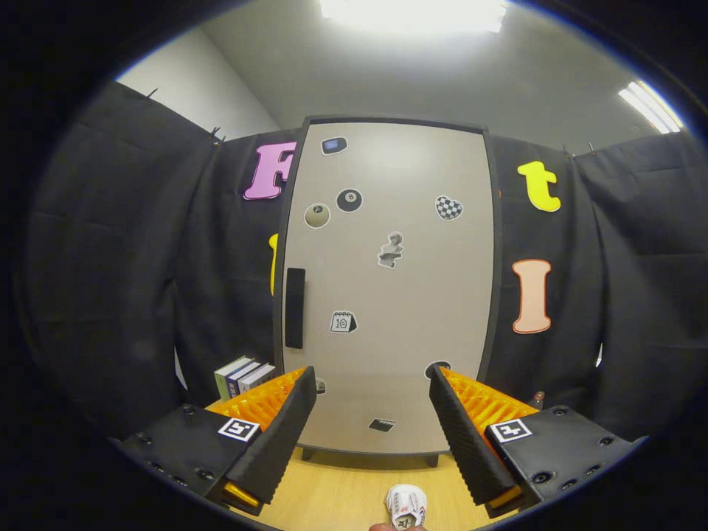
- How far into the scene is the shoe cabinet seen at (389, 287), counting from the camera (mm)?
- 382mm
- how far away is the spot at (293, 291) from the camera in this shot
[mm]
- 382mm
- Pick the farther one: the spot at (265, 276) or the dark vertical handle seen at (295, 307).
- the spot at (265, 276)
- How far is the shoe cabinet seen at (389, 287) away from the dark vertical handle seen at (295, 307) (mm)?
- 157mm
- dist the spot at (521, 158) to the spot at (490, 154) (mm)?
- 715mm
